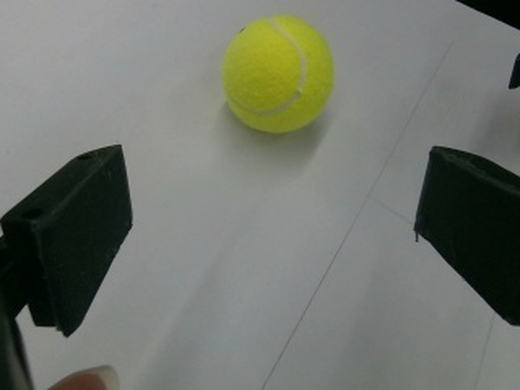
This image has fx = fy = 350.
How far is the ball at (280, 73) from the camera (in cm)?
19.4
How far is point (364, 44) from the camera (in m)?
0.289
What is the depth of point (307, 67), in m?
0.184
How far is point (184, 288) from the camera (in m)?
0.181
